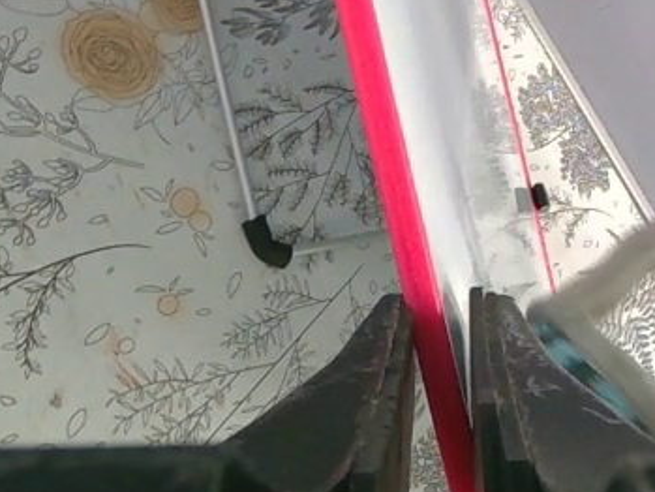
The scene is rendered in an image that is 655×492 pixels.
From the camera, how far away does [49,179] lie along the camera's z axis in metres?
0.317

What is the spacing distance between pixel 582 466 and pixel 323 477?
0.023 m

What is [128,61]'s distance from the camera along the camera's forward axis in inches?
13.47

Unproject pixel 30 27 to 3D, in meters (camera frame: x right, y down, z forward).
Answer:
(-0.110, -0.083, 0.324)

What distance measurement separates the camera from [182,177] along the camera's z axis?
34.5cm

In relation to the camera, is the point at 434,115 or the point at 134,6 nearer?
the point at 434,115

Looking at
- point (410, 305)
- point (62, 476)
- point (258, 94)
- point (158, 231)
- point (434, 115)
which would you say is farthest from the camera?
point (258, 94)

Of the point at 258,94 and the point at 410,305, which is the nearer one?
the point at 410,305

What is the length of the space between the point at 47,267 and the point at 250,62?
0.127 metres

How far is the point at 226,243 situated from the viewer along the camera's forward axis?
0.349 m

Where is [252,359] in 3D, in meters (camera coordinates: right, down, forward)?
(-0.029, 0.047, 0.346)

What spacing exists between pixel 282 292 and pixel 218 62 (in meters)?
0.104

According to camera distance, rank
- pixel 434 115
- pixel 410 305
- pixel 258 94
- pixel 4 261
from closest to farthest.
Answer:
pixel 410 305
pixel 434 115
pixel 4 261
pixel 258 94

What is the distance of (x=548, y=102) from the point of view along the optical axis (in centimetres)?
48.0

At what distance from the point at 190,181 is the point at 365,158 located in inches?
3.57

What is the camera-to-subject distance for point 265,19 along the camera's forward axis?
15.00 inches

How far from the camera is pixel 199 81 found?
14.07 inches

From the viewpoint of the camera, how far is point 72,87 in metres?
0.328

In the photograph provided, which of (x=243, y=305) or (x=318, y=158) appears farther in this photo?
(x=318, y=158)

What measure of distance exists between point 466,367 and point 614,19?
44.8cm

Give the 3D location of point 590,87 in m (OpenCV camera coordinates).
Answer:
(0.189, -0.114, 0.556)

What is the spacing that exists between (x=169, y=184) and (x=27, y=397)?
95 millimetres

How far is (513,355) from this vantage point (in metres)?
0.107
